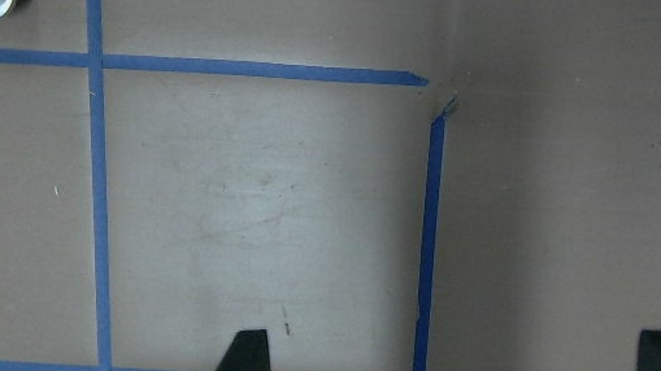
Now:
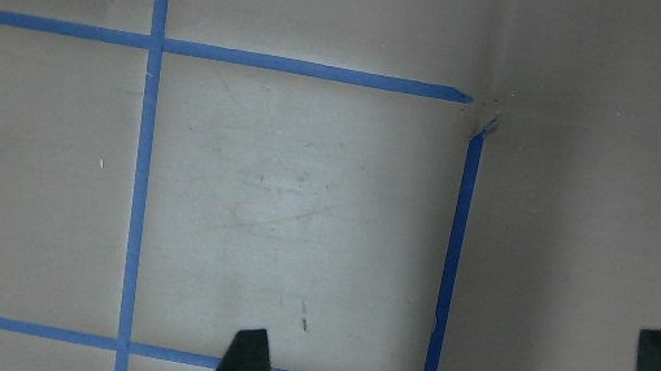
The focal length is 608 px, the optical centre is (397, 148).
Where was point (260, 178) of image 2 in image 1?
[222, 186]
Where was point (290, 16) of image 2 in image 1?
[230, 17]
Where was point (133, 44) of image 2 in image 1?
[70, 64]
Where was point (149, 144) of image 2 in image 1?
[103, 165]
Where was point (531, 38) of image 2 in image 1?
[481, 12]
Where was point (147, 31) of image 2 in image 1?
[84, 49]
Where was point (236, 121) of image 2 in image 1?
[190, 131]
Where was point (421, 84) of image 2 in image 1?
[374, 72]
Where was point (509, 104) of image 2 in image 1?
[467, 82]
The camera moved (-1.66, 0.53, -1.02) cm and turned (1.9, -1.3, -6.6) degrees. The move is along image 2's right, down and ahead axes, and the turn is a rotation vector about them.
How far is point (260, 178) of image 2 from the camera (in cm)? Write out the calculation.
Same point in image 1: (222, 186)
Lens distortion: small
Without the rotation = (222, 186) rotated by (-1.9, 1.3, 6.6) degrees = (232, 186)
Shift in x = 232 - 260 = -28 px
Pixels from centre = 232 - 397 = -165 px
Depth = (focal length * move right - pixels from centre * move ahead) / shift = (608 * (-1.66) - (-165) * (-1.02)) / (-28) = (-1009.28 - 168.3) / (-28) = -1177.58 / (-28) = 42.1 cm
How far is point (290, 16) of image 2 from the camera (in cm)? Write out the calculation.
Same point in image 1: (230, 17)
Lens distortion: small
Without the rotation = (230, 17) rotated by (-1.9, 1.3, 6.6) degrees = (261, 21)
Shift in x = 261 - 290 = -29 px
Pixels from centre = 261 - 397 = -136 px
Depth = (focal length * move right - pixels from centre * move ahead) / shift = (608 * (-1.66) - (-136) * (-1.02)) / (-29) = (-1009.28 - 138.72) / (-29) = -1148 / (-29) = 39.6 cm
